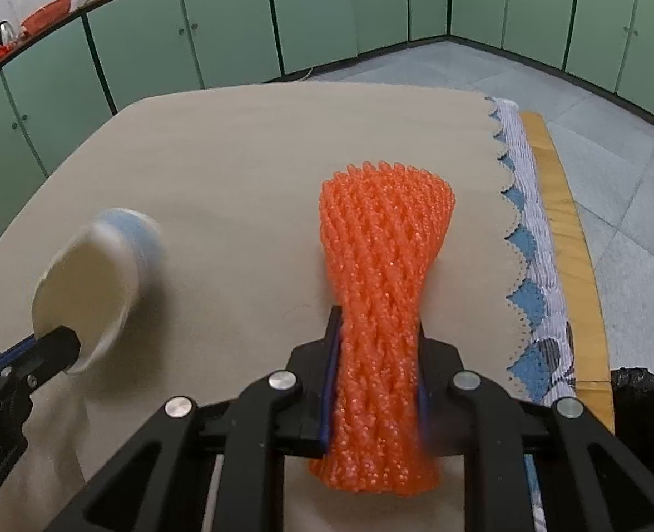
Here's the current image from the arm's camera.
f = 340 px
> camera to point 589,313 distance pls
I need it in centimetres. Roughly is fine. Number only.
14
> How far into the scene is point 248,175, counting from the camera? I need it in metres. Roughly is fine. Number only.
0.24
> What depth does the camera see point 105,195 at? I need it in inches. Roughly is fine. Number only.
10
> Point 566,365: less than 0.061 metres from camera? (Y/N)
N.
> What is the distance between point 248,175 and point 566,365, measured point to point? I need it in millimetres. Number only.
228
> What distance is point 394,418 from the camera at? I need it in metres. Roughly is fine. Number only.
0.08
